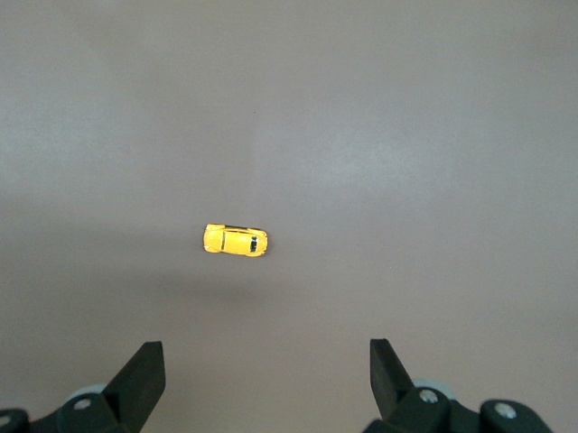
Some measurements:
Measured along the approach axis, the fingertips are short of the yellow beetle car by 39.7 cm.
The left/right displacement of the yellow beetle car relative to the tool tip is 9.6 cm left.
